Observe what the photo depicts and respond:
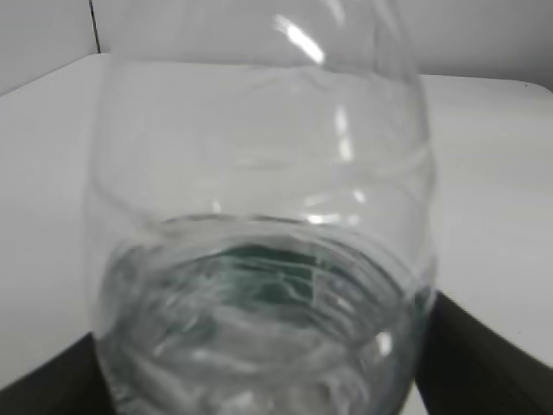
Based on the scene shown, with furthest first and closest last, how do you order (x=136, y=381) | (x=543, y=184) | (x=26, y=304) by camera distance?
(x=543, y=184) → (x=26, y=304) → (x=136, y=381)

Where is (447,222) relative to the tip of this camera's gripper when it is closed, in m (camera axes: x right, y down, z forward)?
(0.108, -0.016, 0.158)

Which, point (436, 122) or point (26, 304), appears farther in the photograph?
point (436, 122)

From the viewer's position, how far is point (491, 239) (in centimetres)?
26.1

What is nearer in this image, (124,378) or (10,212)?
(124,378)

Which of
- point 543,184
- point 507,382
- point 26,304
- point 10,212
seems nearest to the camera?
point 507,382

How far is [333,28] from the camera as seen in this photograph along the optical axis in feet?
1.886

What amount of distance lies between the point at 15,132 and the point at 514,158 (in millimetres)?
438

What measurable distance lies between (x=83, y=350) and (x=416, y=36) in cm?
61.7

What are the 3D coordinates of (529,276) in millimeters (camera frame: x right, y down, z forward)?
(136, 45, 232)

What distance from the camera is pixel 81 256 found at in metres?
0.240

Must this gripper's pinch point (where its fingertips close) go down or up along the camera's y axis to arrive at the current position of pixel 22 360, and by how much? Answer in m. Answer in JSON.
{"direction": "down", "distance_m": 0.034}

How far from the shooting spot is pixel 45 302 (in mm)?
209

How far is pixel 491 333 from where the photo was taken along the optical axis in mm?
92

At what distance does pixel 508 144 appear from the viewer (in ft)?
1.275

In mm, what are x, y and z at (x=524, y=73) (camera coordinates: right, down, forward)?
(344, -167, 594)

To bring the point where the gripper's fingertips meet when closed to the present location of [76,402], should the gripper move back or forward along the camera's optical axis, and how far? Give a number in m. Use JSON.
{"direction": "back", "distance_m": 0.049}

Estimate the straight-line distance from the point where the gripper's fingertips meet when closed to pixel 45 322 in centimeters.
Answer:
13.7

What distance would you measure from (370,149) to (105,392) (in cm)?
34.2

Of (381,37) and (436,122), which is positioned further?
(381,37)

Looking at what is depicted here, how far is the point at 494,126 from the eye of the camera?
427mm

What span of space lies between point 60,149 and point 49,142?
0.020m

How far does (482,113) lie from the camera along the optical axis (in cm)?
46.0

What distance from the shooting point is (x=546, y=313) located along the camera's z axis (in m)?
0.208

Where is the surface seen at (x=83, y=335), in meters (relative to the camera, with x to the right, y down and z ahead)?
(-0.087, 0.063, 0.192)

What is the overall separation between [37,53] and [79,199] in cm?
33.1

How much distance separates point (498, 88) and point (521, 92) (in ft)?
0.094
